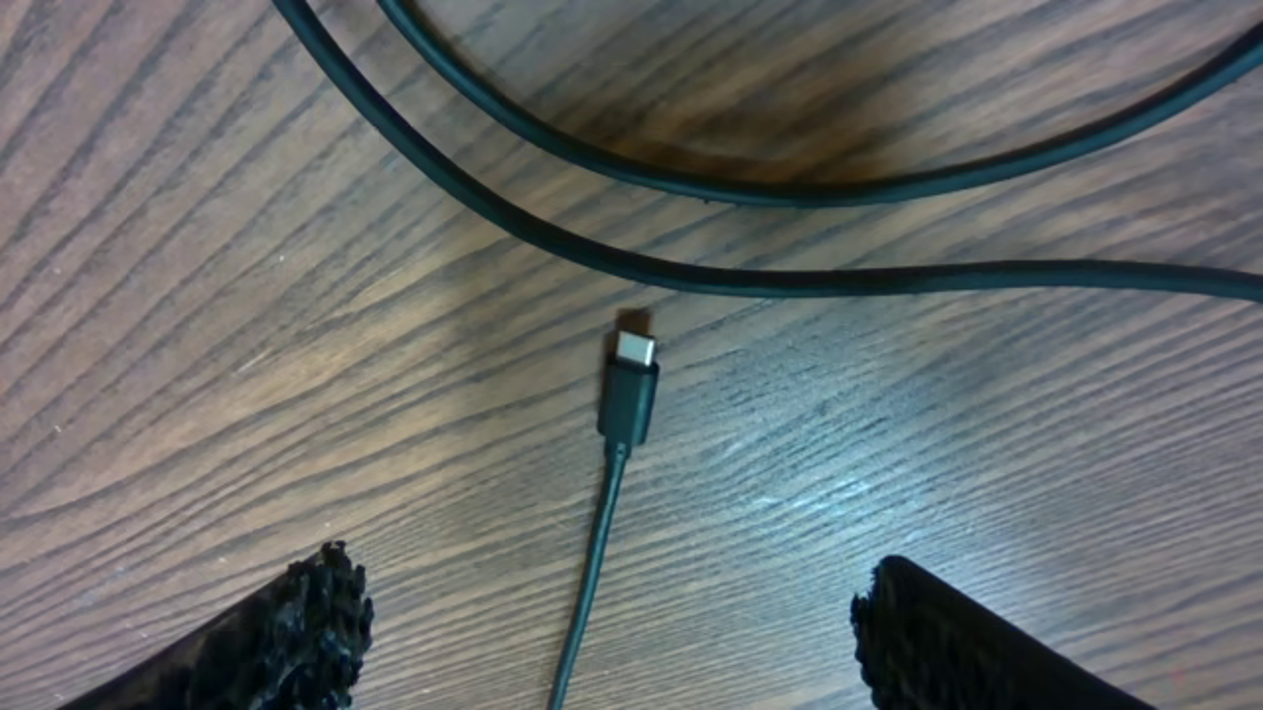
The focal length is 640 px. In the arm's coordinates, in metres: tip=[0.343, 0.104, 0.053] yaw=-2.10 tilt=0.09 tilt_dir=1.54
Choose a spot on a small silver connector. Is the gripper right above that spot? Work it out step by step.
Small silver connector: pixel (634, 348)
Going straight down, the gripper lands at: (646, 397)
Offset right in the picture ≈ -0.003 m
Offset up in the picture ≈ 0.011 m
Picture right, in the arm's axes = (cos(yaw), sin(yaw)) = (cos(-2.10), sin(-2.10)) = (-0.505, -0.863)
Picture up, in the arm's axes = (-sin(yaw), cos(yaw)) = (0.863, -0.505)
Move = offset right × picture right + offset up × picture up = -0.003 × (-0.505, -0.863) + 0.011 × (0.863, -0.505) = (0.011, -0.003) m
New position = tip + move = (0.343, 0.104) + (0.011, -0.003) = (0.354, 0.101) m
Distance to move = √(0.011² + (-0.003)²) = 0.011 m
Lined up (within 0.02 m)? 0.011 < 0.02, so yes
